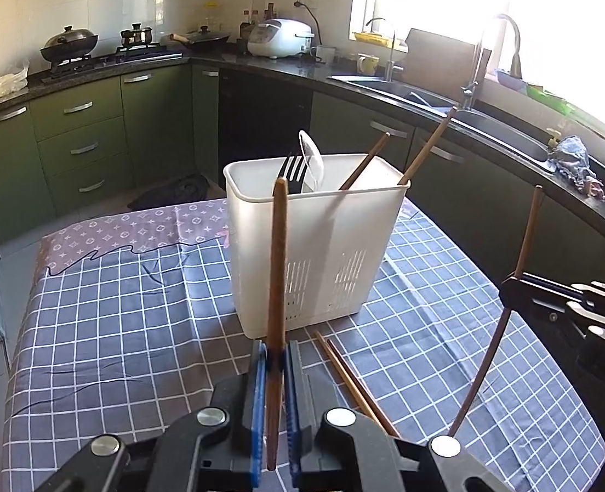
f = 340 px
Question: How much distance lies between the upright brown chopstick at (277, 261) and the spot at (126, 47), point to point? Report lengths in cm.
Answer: 199.8 centimeters.

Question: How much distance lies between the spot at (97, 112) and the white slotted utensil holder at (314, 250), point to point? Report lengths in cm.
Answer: 160.4 centimeters.

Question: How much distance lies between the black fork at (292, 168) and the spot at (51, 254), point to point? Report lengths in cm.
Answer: 35.5 centimeters.

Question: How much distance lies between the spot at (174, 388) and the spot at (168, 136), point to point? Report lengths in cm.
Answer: 175.7 centimeters.

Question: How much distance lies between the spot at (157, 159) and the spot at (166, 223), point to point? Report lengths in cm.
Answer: 151.4 centimeters.

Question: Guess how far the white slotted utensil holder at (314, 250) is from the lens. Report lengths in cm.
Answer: 26.6 centimeters.

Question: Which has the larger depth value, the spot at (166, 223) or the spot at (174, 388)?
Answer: The spot at (166, 223).

